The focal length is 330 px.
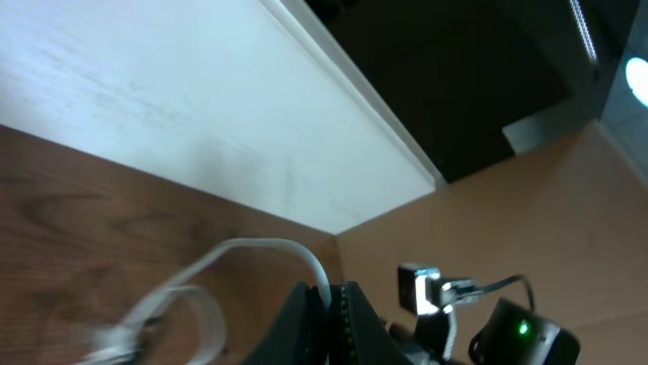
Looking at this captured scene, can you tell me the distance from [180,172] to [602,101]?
3.248 feet

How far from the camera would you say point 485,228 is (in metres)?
0.848

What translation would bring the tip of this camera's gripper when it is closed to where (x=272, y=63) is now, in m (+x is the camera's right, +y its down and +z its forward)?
(-0.069, -0.190, 0.334)

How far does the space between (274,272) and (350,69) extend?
18.77 inches

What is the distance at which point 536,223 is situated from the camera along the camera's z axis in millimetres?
786

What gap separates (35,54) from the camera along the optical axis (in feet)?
1.127

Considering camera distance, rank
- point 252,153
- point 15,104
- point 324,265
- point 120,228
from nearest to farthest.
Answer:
point 15,104
point 120,228
point 252,153
point 324,265

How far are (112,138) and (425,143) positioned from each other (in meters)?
0.670

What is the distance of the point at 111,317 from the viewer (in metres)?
0.423

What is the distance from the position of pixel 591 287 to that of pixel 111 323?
2.921ft

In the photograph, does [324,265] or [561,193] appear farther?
[324,265]

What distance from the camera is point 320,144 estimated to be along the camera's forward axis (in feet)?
2.028

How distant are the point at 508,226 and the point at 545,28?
450mm

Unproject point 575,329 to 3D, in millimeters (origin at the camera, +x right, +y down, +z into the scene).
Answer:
(532, 312, 695)

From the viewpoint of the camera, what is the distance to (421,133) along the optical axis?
0.809 meters

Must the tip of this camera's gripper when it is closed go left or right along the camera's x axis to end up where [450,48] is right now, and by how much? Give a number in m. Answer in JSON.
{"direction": "right", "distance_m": 0.229}

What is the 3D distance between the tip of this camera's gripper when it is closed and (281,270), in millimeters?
710

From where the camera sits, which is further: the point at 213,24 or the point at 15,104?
the point at 15,104

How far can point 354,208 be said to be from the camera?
0.937 meters

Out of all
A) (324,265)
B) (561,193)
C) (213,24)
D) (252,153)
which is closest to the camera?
(213,24)

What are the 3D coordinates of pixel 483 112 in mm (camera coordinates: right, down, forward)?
(382, -172, 797)

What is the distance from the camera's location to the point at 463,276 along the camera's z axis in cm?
84.8

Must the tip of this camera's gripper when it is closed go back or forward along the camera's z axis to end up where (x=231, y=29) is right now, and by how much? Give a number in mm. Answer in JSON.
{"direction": "forward", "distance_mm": 278}

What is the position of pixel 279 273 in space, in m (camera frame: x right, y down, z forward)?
(-0.108, 0.210, 0.765)

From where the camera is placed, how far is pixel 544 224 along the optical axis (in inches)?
30.49

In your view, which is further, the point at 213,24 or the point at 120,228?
the point at 120,228

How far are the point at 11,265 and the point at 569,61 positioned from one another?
1.009 m
